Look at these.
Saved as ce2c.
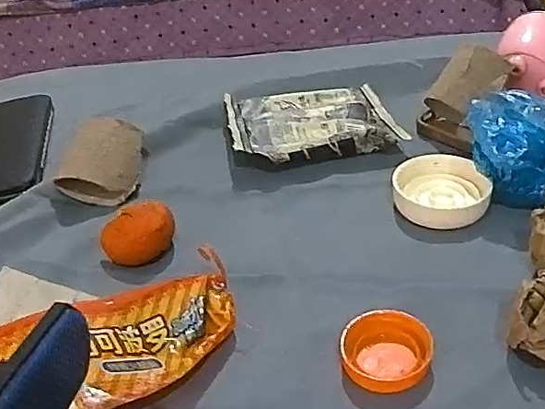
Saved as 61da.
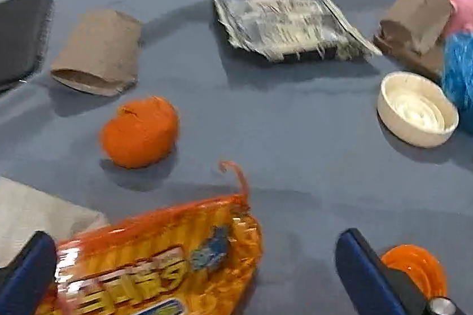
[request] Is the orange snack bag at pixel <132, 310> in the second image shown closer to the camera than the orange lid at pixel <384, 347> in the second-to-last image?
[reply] yes
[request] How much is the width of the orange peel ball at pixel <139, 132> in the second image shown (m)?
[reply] 0.045m
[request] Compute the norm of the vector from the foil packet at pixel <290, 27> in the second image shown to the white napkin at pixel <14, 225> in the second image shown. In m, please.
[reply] 0.235m
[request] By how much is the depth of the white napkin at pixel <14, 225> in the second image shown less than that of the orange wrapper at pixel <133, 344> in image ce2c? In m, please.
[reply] 0.101m
